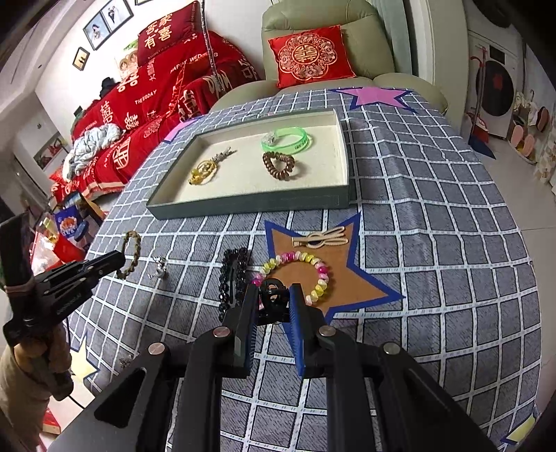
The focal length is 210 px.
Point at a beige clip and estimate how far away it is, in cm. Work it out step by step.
Location: (333, 237)
Opposite edges: (293, 246), (344, 234)
Size in pixels = sqrt((344 - 293)^2 + (246 - 234)^2) = 52 px
Real size ≈ 5.4 cm
Distance from the camera = focal length * real size / size in pixels = 210 * 5.4 / 52 = 21.8 cm
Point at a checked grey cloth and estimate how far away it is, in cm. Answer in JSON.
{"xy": [441, 237], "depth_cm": 17.2}
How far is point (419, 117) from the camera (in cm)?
30.8
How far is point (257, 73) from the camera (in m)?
1.362
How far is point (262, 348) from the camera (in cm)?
16.7
